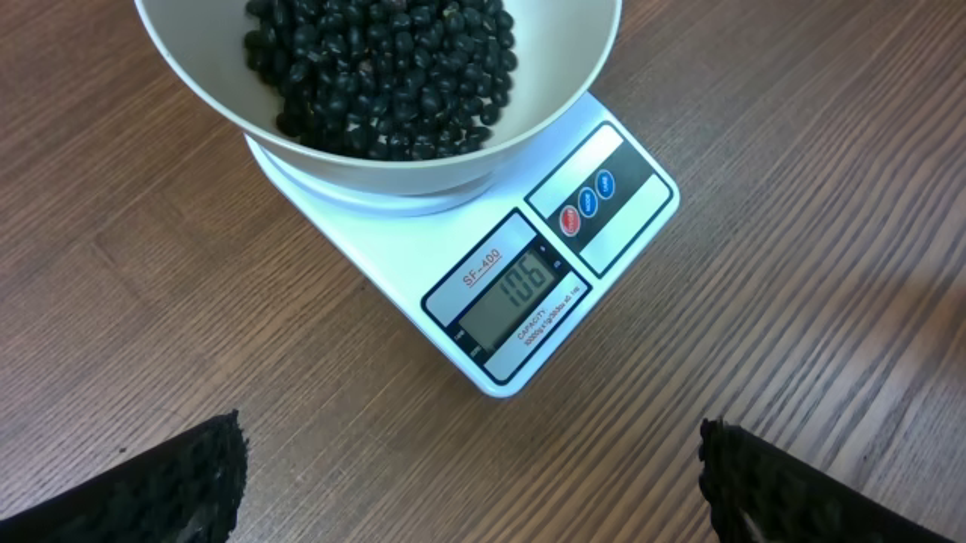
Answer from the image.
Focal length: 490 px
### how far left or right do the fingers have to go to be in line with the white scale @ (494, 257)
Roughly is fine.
5 millimeters to the right

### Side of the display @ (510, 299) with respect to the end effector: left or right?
right

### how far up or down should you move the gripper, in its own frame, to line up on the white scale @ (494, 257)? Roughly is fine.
25 millimeters down

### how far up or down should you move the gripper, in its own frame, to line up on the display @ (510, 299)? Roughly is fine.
43 millimeters down

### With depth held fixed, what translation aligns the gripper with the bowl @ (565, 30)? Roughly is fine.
36 millimeters to the right / 73 millimeters up

